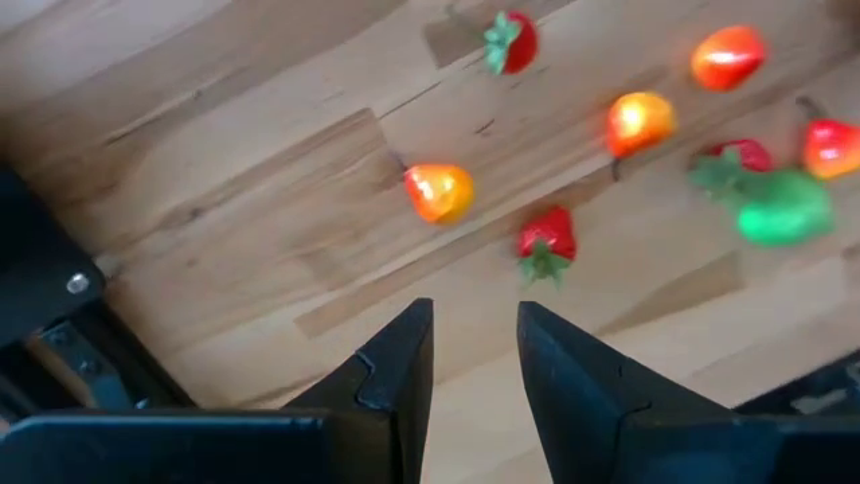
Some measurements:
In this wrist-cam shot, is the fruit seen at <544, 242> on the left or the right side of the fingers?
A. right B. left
A.
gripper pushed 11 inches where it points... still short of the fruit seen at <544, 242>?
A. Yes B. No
B.
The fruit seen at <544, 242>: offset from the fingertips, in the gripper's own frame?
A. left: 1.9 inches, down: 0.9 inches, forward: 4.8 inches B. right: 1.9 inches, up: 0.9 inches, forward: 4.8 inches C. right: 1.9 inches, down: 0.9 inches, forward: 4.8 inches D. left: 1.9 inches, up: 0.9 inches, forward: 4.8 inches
C.
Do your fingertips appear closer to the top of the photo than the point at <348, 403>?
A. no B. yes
B.
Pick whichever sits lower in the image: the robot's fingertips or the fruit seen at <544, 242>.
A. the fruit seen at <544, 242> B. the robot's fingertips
B.
